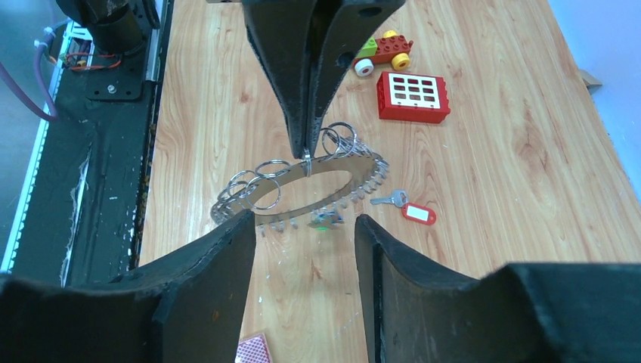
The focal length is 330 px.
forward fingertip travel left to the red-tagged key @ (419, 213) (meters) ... 0.161
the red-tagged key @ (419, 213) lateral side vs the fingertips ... right
